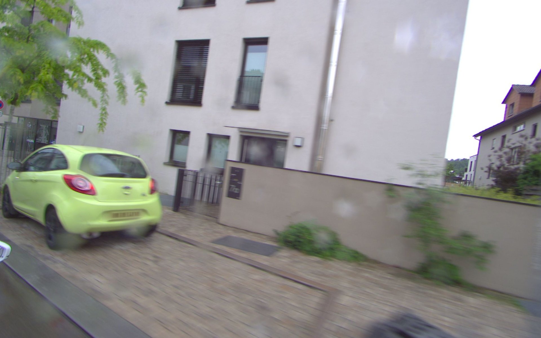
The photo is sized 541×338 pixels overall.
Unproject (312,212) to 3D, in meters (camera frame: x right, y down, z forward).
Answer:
(0.83, 0.70, 5.61)

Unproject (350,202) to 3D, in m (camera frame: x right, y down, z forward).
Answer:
(1.50, 0.47, 5.30)

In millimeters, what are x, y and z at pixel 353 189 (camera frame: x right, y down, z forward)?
(1549, 245, 5266)

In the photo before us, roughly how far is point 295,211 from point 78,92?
6421mm

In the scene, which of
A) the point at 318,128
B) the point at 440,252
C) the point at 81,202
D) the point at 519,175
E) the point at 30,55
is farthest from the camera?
the point at 519,175

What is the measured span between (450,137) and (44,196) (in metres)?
9.16

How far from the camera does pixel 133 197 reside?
4480 mm

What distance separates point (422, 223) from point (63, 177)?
215 inches

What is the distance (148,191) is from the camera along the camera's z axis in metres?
4.75

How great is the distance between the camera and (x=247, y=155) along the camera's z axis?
953cm

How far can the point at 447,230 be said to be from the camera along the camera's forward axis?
4398 mm

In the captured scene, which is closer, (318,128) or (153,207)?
(153,207)

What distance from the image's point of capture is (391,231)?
495cm

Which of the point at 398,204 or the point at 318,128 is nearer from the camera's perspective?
the point at 398,204

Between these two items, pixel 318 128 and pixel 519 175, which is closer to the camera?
pixel 318 128

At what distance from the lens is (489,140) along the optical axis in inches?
1078

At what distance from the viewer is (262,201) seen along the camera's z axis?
617cm

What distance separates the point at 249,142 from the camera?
31.2 ft

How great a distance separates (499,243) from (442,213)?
0.84 metres

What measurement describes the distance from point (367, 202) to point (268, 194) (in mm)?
2082

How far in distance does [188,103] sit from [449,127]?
8.63 m

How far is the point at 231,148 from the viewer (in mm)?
9565

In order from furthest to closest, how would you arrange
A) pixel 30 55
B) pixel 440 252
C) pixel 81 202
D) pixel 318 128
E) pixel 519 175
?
pixel 519 175 > pixel 318 128 > pixel 30 55 > pixel 440 252 > pixel 81 202
